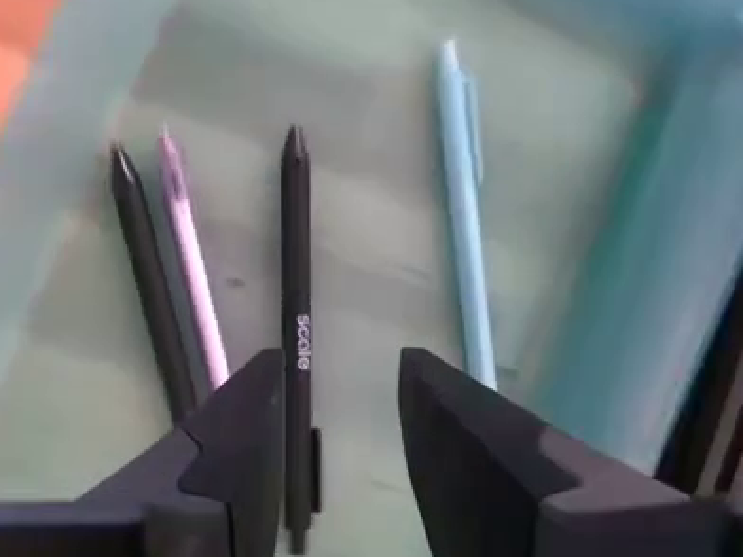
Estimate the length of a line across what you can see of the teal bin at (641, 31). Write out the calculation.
Real size: about 24.0 cm
Edges: (21, 96), (686, 387)
Apparent size = sqrt((686 - 21)^2 + (387 - 96)^2) = 726 px
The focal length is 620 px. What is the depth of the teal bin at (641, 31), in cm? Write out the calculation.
Depth = focal length * real size / apparent size = 620 * 24.0 / 726 = 20.5 cm
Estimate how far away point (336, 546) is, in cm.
22.3
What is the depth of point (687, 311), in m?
0.194
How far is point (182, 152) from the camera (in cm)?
21.0
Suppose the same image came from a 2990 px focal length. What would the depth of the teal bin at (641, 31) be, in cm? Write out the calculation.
Depth = focal length * real size / apparent size = 2990 * 24.0 / 726 = 98.8 cm
